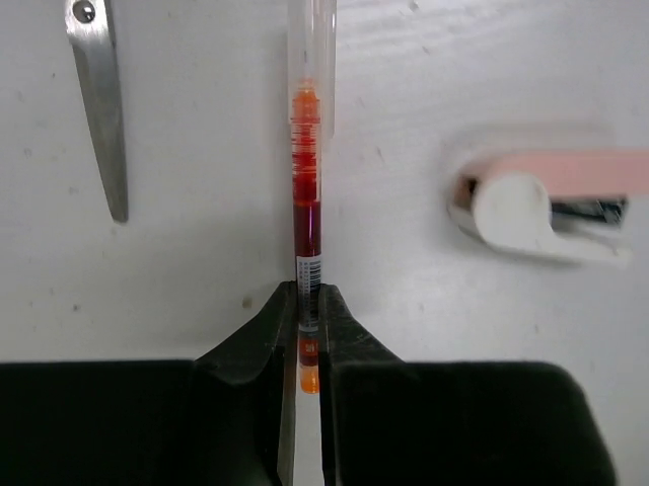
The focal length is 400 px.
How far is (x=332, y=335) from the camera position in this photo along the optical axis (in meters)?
0.092

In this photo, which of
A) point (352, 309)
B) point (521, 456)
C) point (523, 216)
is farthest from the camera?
point (352, 309)

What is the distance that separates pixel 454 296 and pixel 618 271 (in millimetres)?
69

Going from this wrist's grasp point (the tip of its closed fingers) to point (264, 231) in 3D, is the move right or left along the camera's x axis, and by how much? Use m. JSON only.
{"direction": "left", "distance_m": 0.019}

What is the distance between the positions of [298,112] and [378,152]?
0.038m

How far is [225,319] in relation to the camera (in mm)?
164

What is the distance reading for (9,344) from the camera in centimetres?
16.3

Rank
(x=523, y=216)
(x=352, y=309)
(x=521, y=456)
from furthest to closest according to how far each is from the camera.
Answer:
(x=352, y=309) > (x=523, y=216) > (x=521, y=456)

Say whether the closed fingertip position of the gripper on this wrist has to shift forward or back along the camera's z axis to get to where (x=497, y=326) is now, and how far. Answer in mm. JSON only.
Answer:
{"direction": "forward", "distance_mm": 19}

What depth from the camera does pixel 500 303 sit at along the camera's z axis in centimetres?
16.6

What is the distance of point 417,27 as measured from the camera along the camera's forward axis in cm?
13.7

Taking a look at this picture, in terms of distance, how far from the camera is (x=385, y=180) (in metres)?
0.151

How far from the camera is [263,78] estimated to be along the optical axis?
0.140 metres

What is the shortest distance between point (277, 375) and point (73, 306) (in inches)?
5.12

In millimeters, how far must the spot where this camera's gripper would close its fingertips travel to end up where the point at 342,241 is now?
23

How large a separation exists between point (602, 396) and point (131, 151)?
22.6 centimetres

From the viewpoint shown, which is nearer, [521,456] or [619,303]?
[521,456]

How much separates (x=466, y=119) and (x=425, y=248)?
0.051 meters

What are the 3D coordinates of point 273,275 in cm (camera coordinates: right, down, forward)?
(-2.2, 1.1, 15.9)

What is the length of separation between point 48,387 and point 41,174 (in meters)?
0.146

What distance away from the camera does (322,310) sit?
0.112 meters

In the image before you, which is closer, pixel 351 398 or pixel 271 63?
pixel 351 398

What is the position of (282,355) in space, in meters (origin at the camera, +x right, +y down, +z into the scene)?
(-0.009, 0.022, 0.083)

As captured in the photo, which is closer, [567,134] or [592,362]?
[567,134]

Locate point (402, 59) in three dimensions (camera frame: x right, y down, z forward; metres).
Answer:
(0.026, -0.067, 0.140)

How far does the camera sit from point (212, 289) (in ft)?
0.525

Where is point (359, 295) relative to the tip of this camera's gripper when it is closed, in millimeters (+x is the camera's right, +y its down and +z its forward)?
(19, 3, 13)
